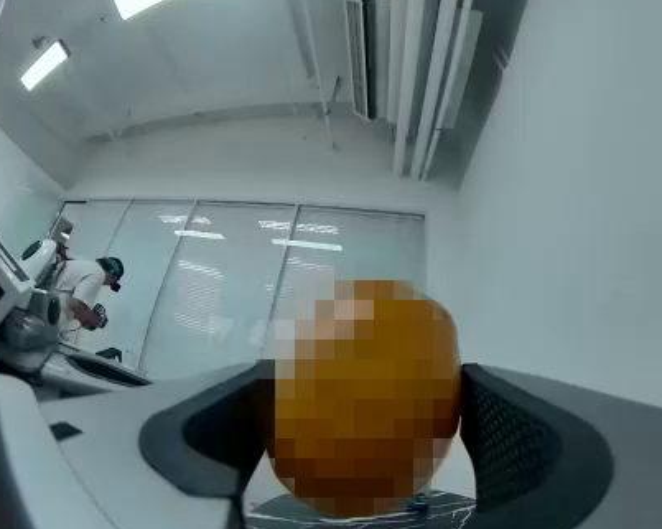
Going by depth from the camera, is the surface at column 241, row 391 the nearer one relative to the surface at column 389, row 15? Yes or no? Yes
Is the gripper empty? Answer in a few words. No, it's holding something.
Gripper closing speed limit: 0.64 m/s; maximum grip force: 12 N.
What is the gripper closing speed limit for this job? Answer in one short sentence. The gripper closing speed limit is 0.64 m/s.
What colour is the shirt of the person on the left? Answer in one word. White
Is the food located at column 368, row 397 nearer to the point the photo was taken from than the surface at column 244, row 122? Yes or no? Yes
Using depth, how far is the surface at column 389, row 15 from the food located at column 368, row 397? About 188.8 cm
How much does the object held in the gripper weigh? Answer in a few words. Can't tell from the photo.
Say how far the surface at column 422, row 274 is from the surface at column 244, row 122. About 294.5 cm
